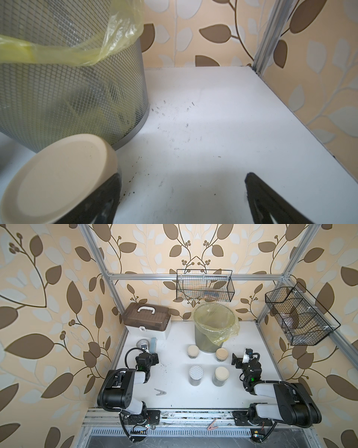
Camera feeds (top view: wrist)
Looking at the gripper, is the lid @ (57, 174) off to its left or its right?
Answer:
Left
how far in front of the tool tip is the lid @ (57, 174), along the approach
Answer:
Roughly 15mm
